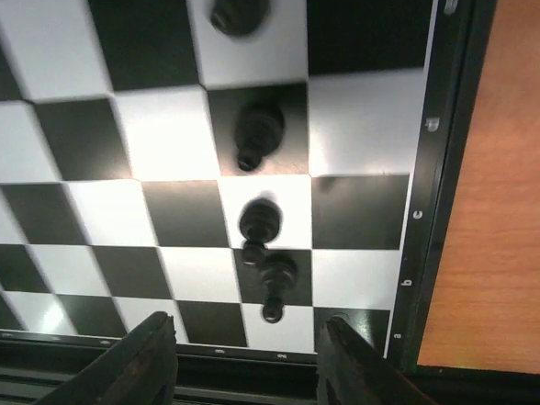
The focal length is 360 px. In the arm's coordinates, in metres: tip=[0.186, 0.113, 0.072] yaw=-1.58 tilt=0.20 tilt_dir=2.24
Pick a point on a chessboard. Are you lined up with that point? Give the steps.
Chessboard: pixel (102, 193)
Spot straight below the gripper: (264, 266)
Error right in the picture ≈ -0.066 m
Error up in the picture ≈ 0.008 m
Picture right, in the arm's axes = (cos(yaw), sin(yaw)) = (cos(-1.58), sin(-1.58)) = (-0.009, -1.000)
Picture up, in the arm's axes = (-sin(yaw), cos(yaw)) = (1.000, -0.009)
Move = error right * picture right + error up * picture up = -0.066 * (-0.009, -1.000) + 0.008 * (1.000, -0.009) = (0.009, 0.066) m
Goal = tip + move = (0.186, 0.113) + (0.009, 0.066) = (0.195, 0.179) m
Length of the move = sqrt(0.009^2 + 0.066^2) = 0.067 m
Lined up (within 0.02 m)? 0.067 >= 0.02, so no
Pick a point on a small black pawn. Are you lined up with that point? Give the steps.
Small black pawn: pixel (259, 129)
Spot straight below the gripper: (264, 266)
Error right in the picture ≈ -0.003 m
Error up in the picture ≈ 0.042 m
Picture right, in the arm's axes = (cos(yaw), sin(yaw)) = (cos(-1.58), sin(-1.58)) = (-0.009, -1.000)
Picture up, in the arm's axes = (-sin(yaw), cos(yaw)) = (1.000, -0.009)
Move = error right * picture right + error up * picture up = -0.003 * (-0.009, -1.000) + 0.042 * (1.000, -0.009) = (0.042, 0.003) m
Goal = tip + move = (0.186, 0.113) + (0.042, 0.003) = (0.228, 0.116) m
Length of the move = sqrt(0.042^2 + 0.003^2) = 0.042 m
Lined up (within 0.02 m)? 0.042 >= 0.02, so no
